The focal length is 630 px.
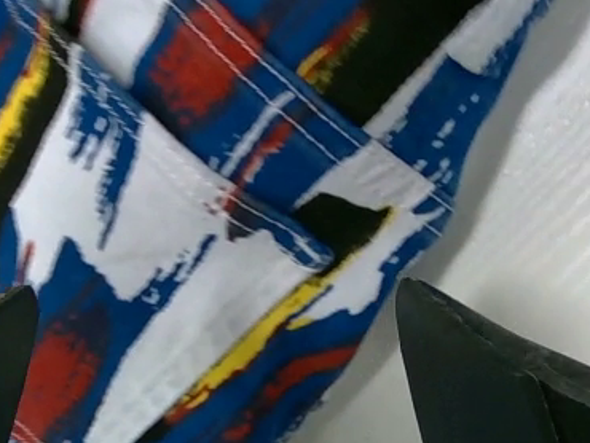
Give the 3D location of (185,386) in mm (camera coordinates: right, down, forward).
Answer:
(-34, 51, 194)

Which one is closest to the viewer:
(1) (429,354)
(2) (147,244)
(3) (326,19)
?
(1) (429,354)

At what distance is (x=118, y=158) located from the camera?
18.2 centimetres

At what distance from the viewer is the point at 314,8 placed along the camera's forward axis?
0.509 feet

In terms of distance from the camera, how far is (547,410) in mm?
81

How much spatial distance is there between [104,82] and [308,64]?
0.209ft

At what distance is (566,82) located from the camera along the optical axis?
169 millimetres

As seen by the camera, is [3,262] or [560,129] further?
[3,262]

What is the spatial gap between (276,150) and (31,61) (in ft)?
0.299

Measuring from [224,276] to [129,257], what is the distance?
3.1cm

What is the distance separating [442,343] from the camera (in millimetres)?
121

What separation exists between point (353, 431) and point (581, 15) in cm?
13.7

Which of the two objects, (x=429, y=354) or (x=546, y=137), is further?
(x=546, y=137)

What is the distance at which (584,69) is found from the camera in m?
0.167

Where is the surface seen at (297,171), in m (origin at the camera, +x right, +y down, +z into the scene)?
(0.000, -0.013, 0.165)

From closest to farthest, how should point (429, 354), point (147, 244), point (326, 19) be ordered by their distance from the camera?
point (429, 354) < point (326, 19) < point (147, 244)

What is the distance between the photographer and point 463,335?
4.32 inches

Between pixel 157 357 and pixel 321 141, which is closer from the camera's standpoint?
pixel 321 141

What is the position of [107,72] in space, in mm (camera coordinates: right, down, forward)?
(-56, -44, 182)

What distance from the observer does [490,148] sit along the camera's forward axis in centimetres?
17.9

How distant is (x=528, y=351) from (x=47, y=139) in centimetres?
15.5

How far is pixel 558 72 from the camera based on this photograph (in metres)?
0.170

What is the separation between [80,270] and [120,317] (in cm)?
2.0
